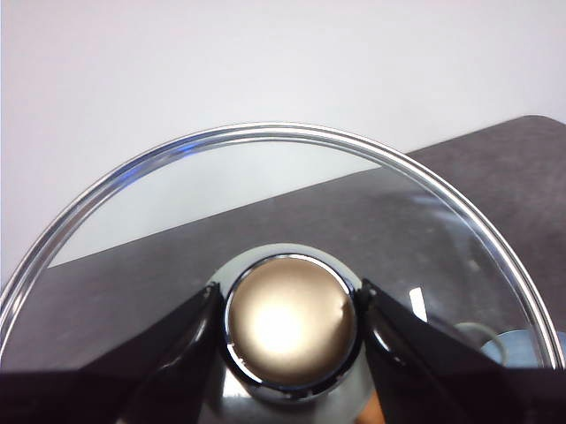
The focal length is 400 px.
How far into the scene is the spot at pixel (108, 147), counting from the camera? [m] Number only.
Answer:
0.753
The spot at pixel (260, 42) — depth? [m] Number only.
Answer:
0.766
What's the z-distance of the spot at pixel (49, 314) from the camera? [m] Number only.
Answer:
0.742
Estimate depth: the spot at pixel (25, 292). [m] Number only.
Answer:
0.169
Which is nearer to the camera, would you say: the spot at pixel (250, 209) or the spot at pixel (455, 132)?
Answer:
spot at pixel (250, 209)
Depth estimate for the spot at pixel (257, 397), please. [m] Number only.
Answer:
0.111
